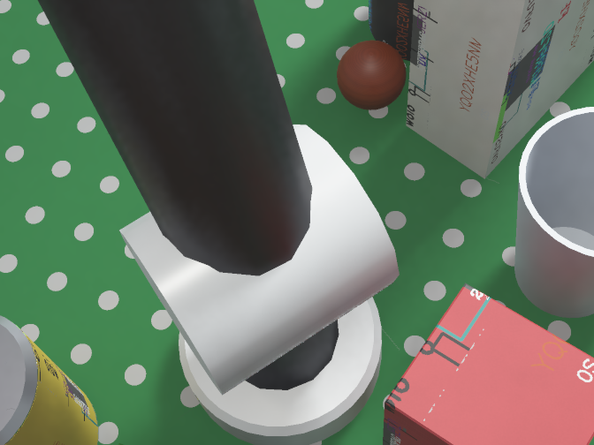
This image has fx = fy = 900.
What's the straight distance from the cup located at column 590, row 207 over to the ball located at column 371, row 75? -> 0.146 m
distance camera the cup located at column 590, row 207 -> 0.503 m
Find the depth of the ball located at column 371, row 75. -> 0.540 m
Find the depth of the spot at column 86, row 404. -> 0.475 m
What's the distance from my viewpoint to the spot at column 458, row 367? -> 0.380 m
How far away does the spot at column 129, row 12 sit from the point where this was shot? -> 0.253 m
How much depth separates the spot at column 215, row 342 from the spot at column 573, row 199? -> 0.154 m
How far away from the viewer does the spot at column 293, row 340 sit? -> 0.370 m
